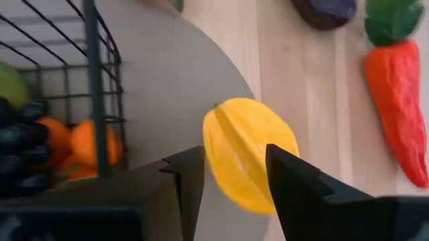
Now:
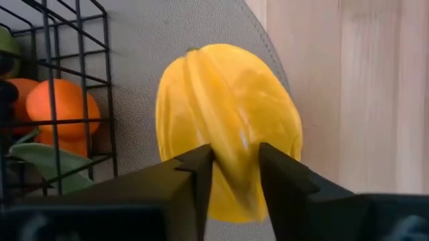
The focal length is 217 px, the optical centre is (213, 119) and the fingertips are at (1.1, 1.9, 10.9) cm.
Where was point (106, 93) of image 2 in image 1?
[119, 127]
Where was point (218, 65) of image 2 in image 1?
[239, 112]
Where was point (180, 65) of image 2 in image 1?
[213, 114]
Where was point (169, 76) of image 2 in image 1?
[208, 121]
